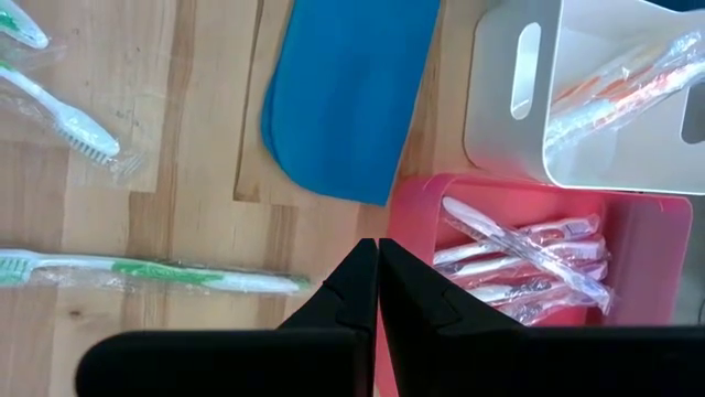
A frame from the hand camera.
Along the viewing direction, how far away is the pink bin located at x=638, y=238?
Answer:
~33 cm.
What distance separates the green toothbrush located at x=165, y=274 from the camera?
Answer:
~21 cm.
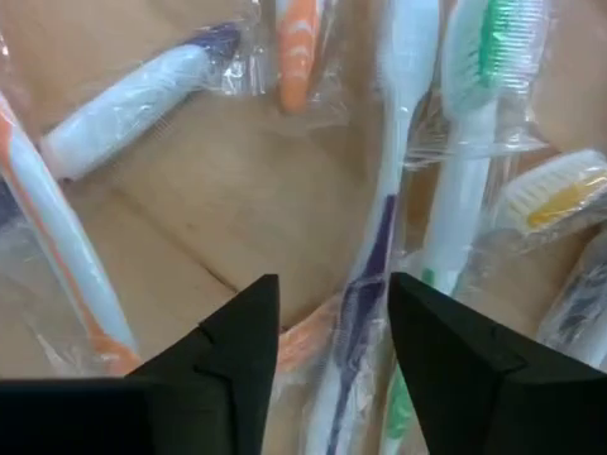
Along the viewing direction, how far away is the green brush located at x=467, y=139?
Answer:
~11 cm.
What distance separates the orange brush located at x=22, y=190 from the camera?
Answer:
~10 cm.
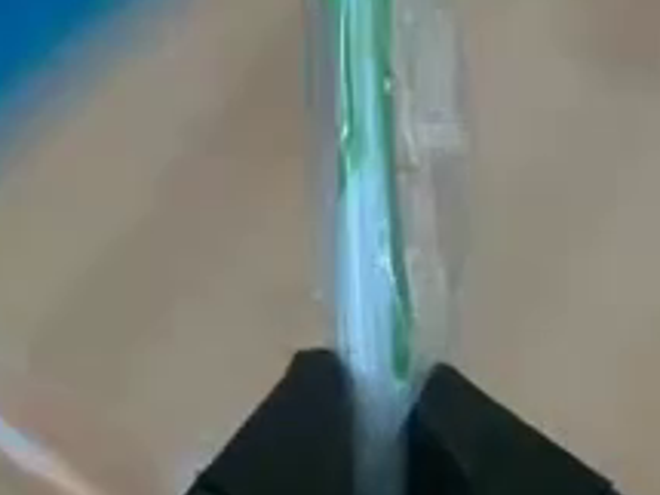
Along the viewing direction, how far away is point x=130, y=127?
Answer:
~24 cm.
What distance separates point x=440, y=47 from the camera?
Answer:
~25 cm.
